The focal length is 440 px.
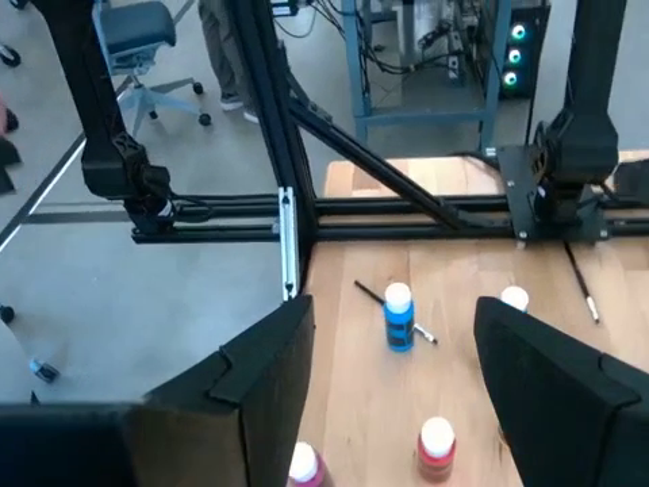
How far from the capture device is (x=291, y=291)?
60.5cm

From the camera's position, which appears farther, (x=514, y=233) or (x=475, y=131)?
(x=475, y=131)

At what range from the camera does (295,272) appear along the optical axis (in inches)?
23.76

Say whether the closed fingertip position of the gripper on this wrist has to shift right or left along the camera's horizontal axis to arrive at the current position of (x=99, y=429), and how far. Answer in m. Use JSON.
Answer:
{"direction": "left", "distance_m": 0.036}

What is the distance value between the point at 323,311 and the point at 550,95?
2218mm

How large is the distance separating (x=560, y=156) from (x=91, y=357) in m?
1.638

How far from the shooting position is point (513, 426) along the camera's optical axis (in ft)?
0.273

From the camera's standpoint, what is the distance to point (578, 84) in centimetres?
46.1

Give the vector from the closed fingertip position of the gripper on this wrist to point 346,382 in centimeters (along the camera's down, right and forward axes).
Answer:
(14.5, 0.8, 40.6)

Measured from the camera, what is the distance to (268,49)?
45.9 centimetres

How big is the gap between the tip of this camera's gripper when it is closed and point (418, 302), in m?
0.478

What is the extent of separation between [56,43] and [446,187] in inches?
21.64

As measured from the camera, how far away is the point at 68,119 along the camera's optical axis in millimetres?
2817

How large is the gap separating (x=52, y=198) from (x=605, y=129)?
2.491m

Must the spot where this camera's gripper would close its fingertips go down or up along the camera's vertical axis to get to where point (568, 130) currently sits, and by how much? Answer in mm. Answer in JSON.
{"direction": "up", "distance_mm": 147}

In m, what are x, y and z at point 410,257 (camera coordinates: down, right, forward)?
(0.020, 0.124, 0.621)

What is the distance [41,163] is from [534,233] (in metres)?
2.719

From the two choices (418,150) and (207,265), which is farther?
(418,150)

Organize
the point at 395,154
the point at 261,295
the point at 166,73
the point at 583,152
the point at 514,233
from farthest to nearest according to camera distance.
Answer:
the point at 166,73 → the point at 395,154 → the point at 261,295 → the point at 514,233 → the point at 583,152

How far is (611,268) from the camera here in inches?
21.75

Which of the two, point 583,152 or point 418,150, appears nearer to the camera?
point 583,152

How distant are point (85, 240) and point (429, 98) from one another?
5.502 ft

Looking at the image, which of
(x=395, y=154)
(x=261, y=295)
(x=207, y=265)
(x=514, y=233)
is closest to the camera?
(x=514, y=233)

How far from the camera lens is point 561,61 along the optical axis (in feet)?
7.961

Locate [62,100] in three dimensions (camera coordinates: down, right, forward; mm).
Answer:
(-939, -1713, 2999)

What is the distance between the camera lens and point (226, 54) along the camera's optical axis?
237.6 cm

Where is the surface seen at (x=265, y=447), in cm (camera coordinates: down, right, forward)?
(3.2, -0.9, 7.0)
